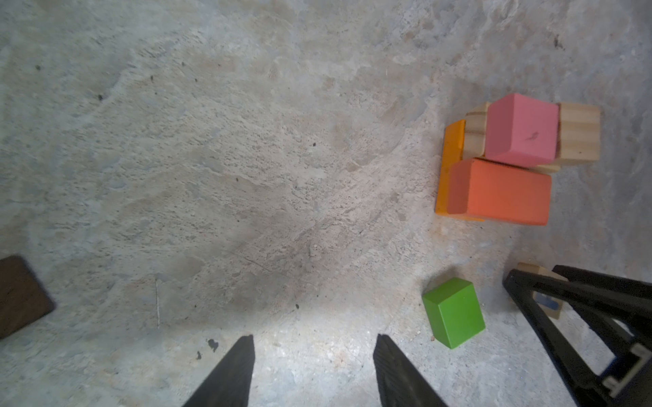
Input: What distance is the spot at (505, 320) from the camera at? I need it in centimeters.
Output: 17.3 cm
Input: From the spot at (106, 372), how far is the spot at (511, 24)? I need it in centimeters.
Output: 33.3 cm
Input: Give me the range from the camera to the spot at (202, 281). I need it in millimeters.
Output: 126 mm
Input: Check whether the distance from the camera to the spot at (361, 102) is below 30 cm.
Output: yep
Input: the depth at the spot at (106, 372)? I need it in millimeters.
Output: 116 mm
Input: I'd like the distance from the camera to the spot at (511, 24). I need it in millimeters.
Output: 172 mm
